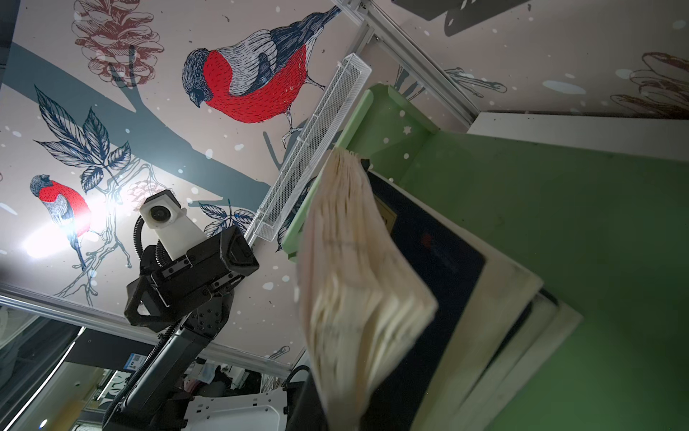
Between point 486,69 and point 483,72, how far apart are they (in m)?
0.013

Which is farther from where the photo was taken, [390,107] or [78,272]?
[78,272]

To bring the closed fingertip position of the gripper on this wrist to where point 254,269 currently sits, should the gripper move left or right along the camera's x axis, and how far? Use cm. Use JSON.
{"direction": "left", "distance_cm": 12.1}

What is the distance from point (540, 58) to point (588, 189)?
40.8 cm

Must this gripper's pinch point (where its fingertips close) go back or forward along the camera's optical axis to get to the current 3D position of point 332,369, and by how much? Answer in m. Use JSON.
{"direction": "back", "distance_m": 0.026}

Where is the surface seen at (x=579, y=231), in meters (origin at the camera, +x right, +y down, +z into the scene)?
(0.113, 0.009, 0.116)

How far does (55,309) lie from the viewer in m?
0.656

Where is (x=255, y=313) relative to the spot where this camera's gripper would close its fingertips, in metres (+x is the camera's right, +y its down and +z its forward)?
(-0.293, 0.271, 0.720)

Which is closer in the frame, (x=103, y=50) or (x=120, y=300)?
(x=103, y=50)

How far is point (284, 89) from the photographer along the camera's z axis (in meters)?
0.600

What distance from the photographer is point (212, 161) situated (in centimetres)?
62.9

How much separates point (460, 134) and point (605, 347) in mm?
171

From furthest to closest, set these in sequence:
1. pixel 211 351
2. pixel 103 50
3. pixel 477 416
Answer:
pixel 211 351
pixel 103 50
pixel 477 416

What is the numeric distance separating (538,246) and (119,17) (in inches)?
30.81

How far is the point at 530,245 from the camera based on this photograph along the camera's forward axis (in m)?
0.132

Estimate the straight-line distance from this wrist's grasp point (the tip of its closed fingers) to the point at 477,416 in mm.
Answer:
71

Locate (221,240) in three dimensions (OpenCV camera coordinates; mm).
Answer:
(-151, 34, 299)

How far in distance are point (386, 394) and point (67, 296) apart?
989 millimetres

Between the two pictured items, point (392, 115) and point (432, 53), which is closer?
point (392, 115)

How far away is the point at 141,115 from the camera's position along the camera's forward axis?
56.6 centimetres

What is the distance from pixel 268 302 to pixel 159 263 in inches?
19.29

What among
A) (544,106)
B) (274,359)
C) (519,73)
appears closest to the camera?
(519,73)

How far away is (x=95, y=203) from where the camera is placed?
2.007ft

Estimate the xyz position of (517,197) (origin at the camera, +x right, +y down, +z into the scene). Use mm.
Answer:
(108, -8, 150)

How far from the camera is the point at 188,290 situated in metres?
0.327

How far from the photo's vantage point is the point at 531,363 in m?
0.103

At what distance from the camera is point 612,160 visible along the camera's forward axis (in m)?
0.115
